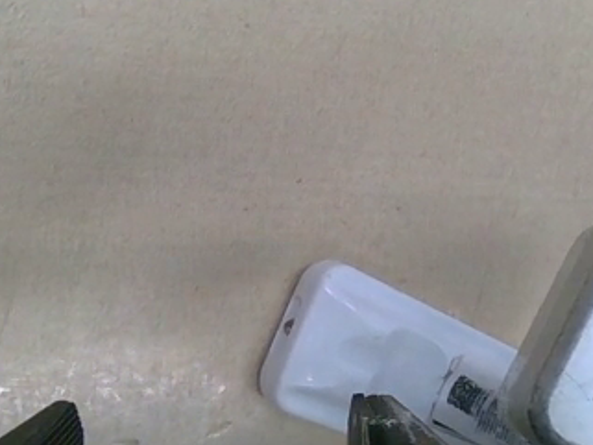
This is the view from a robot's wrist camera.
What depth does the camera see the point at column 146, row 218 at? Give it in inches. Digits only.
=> 8.7
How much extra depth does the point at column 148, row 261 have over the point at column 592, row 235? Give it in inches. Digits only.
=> 3.6
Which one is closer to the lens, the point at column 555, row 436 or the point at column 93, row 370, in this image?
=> point at column 555, row 436
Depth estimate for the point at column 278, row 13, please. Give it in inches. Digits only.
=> 9.3
